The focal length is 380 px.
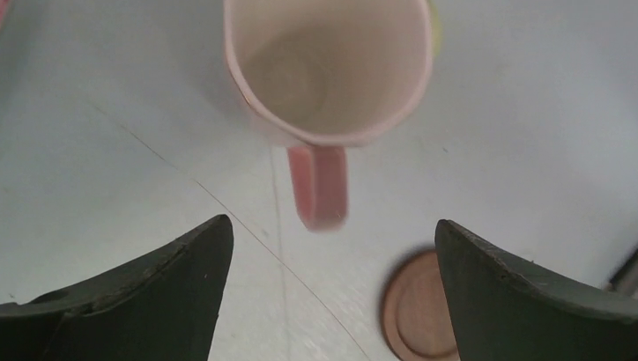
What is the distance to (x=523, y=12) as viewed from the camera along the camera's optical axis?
292mm

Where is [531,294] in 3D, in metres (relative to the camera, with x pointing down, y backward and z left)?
(0.024, -0.078, -0.045)

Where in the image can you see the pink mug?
(330, 50)

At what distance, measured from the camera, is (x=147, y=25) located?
0.23m

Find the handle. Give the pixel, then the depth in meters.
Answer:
[317,187], 0.154 meters

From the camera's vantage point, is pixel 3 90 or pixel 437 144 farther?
pixel 437 144

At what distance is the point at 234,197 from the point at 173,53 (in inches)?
3.78

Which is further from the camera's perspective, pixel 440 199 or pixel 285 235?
pixel 440 199

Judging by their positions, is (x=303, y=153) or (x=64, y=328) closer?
(x=64, y=328)

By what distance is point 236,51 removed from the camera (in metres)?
0.14

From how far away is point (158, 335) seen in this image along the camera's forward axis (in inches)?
3.74

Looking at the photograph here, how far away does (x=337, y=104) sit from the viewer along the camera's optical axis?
0.26 metres

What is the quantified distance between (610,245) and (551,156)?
101mm

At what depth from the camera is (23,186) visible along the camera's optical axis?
0.717 ft

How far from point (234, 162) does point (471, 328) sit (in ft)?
0.58

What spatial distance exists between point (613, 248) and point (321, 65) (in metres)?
0.30

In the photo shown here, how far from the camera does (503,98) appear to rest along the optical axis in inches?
11.37

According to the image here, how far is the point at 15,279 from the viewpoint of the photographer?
218 mm

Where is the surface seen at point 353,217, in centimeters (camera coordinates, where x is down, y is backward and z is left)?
(2.6, -26.2, -2.4)
